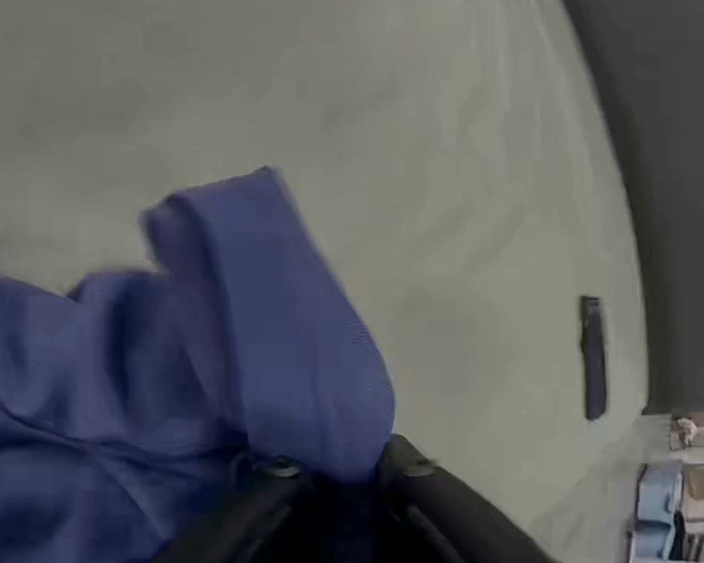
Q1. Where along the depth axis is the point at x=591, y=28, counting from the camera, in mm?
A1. Approximately 793 mm

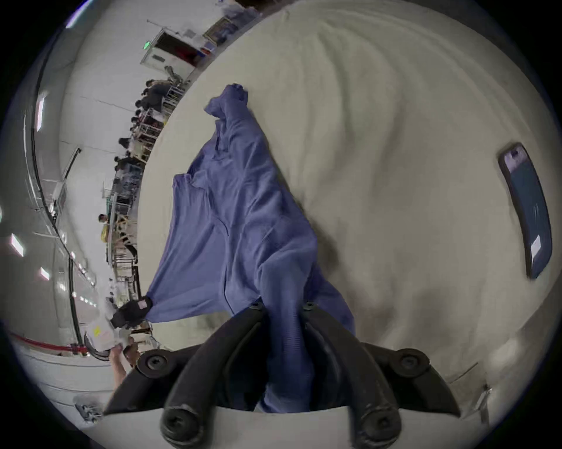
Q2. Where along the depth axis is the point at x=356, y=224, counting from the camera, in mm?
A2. Approximately 169 mm

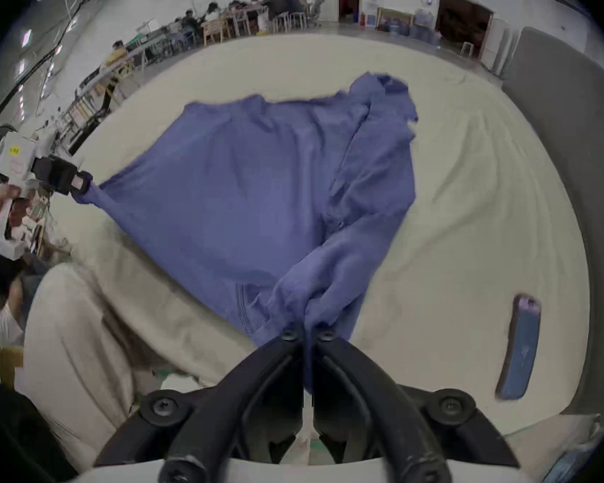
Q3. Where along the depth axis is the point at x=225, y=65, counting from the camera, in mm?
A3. Approximately 553 mm

